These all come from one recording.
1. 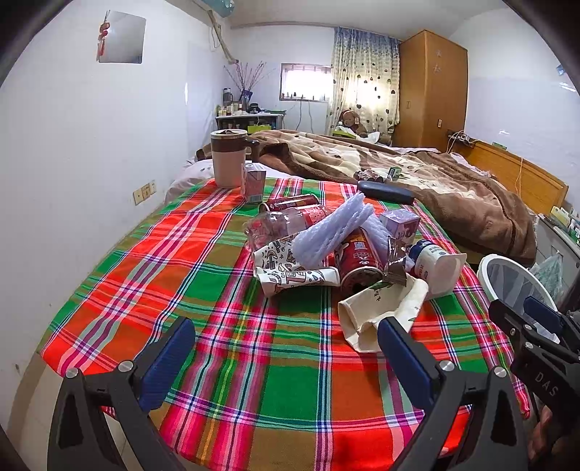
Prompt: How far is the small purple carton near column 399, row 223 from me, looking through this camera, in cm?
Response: approximately 27.0 centimeters

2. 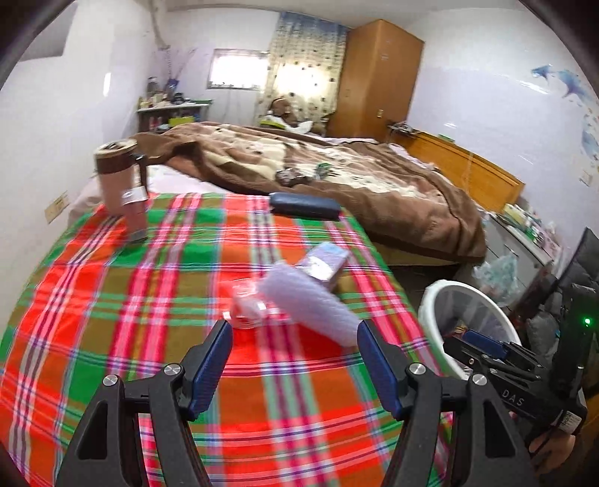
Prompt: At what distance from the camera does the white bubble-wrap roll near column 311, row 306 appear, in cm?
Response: approximately 21.1 centimeters

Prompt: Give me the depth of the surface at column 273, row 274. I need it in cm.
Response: approximately 21.2 centimeters

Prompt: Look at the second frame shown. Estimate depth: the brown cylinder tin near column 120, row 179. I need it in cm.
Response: approximately 30.1 centimeters

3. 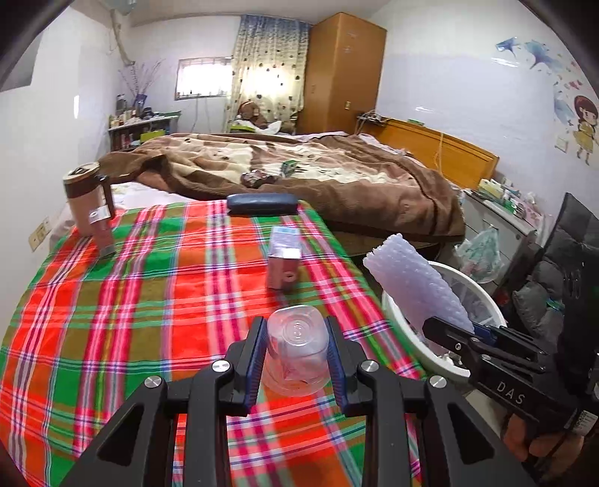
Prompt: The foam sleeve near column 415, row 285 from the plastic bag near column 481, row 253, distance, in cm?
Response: approximately 97.9 centimeters

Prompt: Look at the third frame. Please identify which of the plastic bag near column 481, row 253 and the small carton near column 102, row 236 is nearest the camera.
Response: the small carton

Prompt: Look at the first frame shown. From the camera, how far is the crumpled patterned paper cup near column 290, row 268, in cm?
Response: approximately 23.1 centimeters

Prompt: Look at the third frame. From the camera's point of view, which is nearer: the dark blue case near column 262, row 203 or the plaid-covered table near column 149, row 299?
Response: the plaid-covered table

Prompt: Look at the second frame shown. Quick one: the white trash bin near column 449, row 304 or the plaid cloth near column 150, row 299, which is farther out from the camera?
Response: the white trash bin

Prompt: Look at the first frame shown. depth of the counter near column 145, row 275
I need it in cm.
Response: approximately 24.4 centimeters

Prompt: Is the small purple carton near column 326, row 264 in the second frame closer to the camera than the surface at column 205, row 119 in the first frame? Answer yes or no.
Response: yes

